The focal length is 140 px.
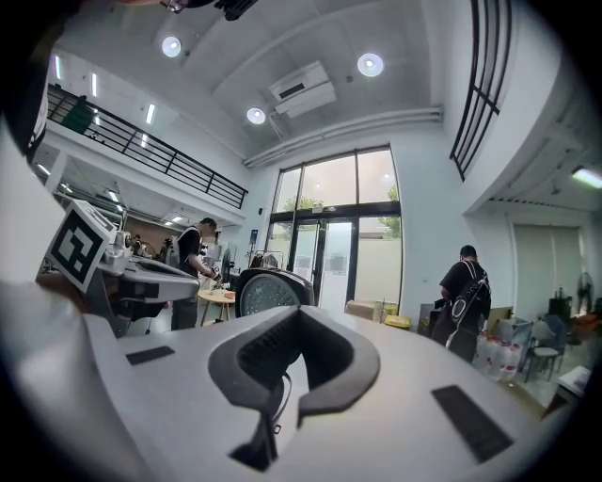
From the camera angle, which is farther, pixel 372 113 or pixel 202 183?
pixel 202 183

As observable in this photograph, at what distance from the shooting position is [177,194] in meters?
2.760

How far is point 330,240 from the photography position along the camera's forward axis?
3.231 metres

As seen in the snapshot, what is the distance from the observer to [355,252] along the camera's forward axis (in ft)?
9.406

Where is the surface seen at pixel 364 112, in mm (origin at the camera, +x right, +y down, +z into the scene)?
(1638, -3261, 2801)

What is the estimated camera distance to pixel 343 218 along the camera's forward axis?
125.77 inches

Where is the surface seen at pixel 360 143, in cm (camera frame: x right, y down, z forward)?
(154.5, -245.8, 315.8)

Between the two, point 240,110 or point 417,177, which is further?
point 240,110

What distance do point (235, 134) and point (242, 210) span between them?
9.029 ft

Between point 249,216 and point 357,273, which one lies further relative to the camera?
point 249,216

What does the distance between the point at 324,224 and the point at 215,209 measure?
123.10 inches

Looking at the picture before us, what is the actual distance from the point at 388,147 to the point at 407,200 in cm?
169.8

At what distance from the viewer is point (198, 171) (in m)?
3.339

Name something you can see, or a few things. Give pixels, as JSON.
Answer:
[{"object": "lid", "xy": [494, 341]}]

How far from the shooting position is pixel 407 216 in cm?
228.4

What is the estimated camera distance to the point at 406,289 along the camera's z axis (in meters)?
2.013

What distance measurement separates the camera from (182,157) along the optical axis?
2.872 meters

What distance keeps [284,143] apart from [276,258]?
3.356 meters
